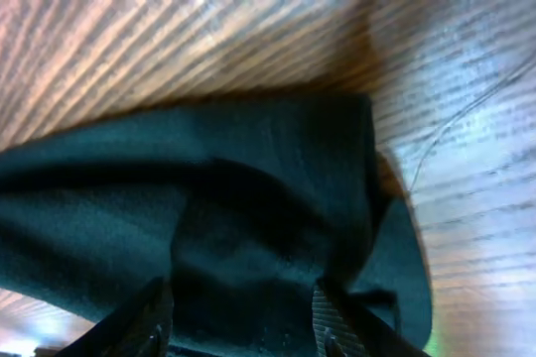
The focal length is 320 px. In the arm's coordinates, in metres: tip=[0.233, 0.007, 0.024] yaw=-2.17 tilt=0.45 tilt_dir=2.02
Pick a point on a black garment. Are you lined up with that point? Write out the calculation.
Black garment: at (176, 199)
Spot straight below the gripper: (253, 247)
Error right in the image ≈ -0.028 m
Error up in the image ≈ 0.009 m
Image right, in the arm's axes = (cos(yaw), sin(yaw)) = (cos(-2.17), sin(-2.17)) = (-0.564, -0.826)
Image up, in the arm's axes = (-sin(yaw), cos(yaw)) = (0.826, -0.564)
Move = error right × image right + error up × image up = -0.028 × (-0.564, -0.826) + 0.009 × (0.826, -0.564) = (0.023, 0.018) m
Goal = tip + move = (0.233, 0.007) + (0.023, 0.018) = (0.256, 0.025) m
Distance to move = √(0.023² + 0.018²) = 0.029 m
Lined up (within 0.02 m)? 0.029 ≥ 0.02, so no
